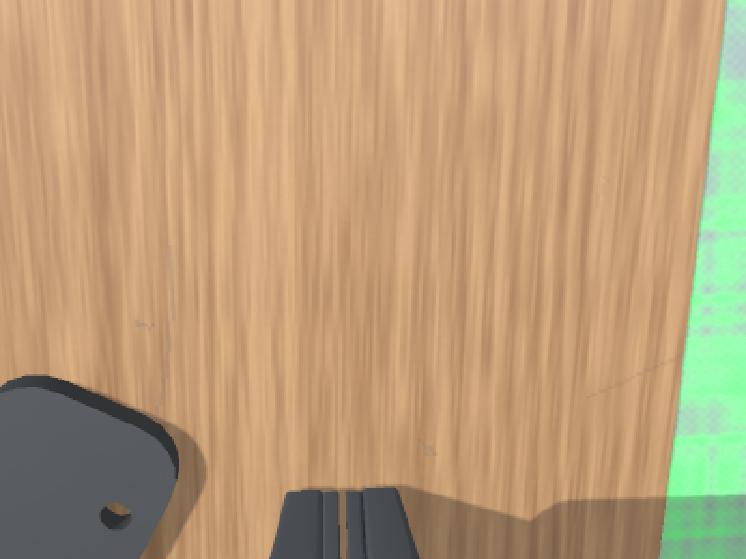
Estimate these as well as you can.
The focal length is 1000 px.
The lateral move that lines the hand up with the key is 4.0 cm to the left.
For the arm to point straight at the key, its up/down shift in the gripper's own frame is 1.0 cm up.
